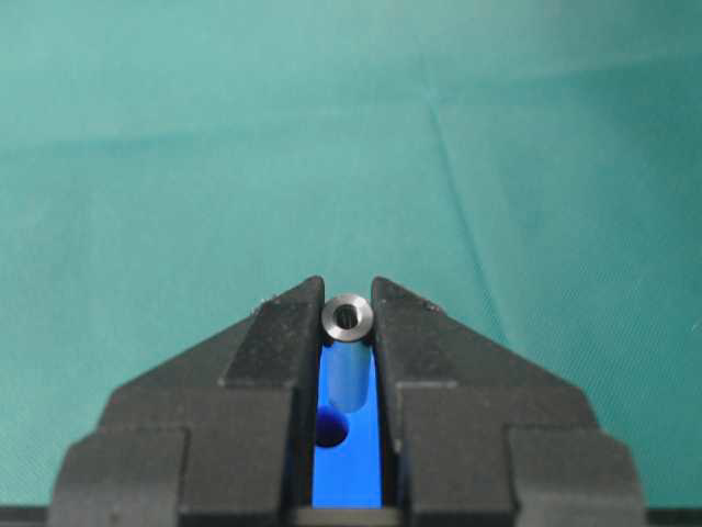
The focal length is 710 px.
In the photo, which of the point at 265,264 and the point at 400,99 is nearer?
the point at 265,264

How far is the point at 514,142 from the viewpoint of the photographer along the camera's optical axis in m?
0.330

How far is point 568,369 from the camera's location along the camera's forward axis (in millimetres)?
271

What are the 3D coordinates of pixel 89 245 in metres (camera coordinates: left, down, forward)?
(0.109, -0.012, 0.301)

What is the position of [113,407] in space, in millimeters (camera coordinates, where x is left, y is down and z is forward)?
(29, 16, 88)

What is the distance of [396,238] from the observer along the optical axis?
30.3 cm

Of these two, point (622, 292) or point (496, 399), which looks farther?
point (622, 292)

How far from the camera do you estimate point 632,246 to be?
300mm

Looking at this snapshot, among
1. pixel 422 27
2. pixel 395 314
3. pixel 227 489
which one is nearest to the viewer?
pixel 227 489

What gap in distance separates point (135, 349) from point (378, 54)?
0.191 m

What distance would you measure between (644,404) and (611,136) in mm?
132

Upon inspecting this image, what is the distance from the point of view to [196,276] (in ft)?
0.962

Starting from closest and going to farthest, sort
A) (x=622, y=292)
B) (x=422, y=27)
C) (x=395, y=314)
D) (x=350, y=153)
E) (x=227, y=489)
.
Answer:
(x=227, y=489) < (x=395, y=314) < (x=622, y=292) < (x=350, y=153) < (x=422, y=27)

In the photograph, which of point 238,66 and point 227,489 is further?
point 238,66

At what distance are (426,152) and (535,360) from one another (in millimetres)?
111

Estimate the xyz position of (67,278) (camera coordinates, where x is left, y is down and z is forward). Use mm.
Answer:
(115, 2, 292)

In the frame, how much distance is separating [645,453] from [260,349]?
19.6cm

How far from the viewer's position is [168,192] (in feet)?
1.035

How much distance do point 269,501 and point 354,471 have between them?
5.17 inches

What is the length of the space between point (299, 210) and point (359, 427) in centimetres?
12.4

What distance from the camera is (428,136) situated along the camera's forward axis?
13.09 inches

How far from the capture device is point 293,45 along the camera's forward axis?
0.363 m

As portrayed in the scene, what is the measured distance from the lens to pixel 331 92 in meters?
0.347
